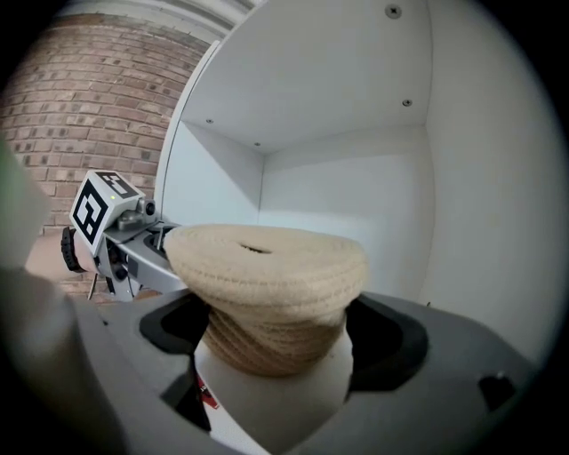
**the camera and the spot at pixel x=392, y=193 more than 27 cm apart?**
Nope

**the camera and the spot at pixel x=383, y=219 more than 50 cm apart?**
Nope

**the camera and the spot at pixel x=212, y=211 more than 19 cm apart?**
Yep

**the camera and the spot at pixel x=218, y=147 more than 20 cm apart?**
Yep

